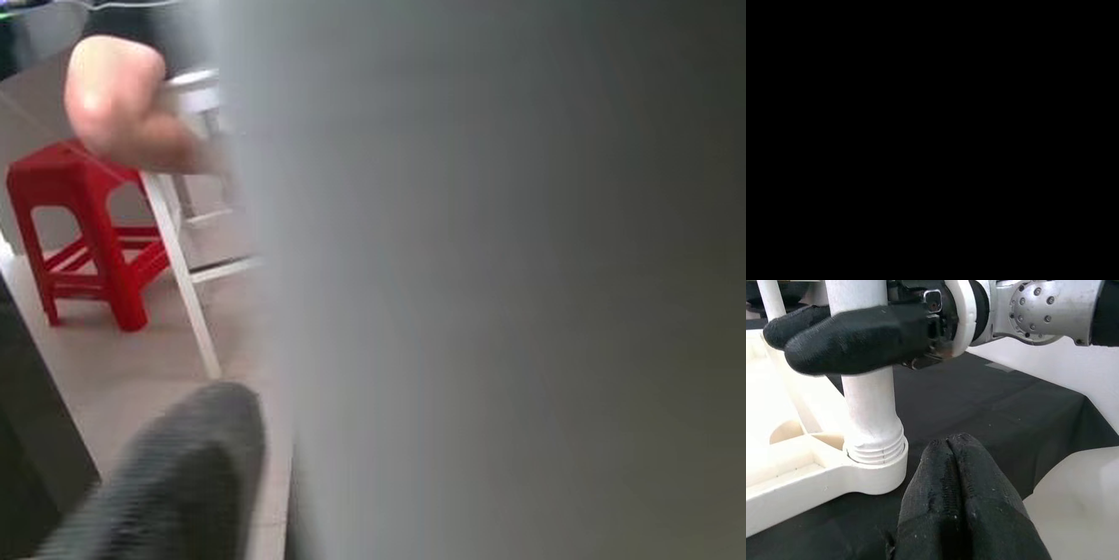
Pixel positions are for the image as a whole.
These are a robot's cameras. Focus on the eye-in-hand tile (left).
I want the one farther from the camera, pixel 118,129 or pixel 361,155.
Answer:
Pixel 118,129.
is the camera less than 0.9 in away from pixel 651,74
(yes/no)
Answer:
No.
How far is pixel 566,278 located from pixel 361,155 in inches?
Answer:
0.7 in.
Checking: how far is pixel 566,278 from my camera right now in inches?
Answer:
1.9 in.
What's the distance to pixel 603,188 from the camera position in inches?
Answer:
1.9 in.
What is the depth value of pixel 404,434 in inches?
Answer:
2.1 in.
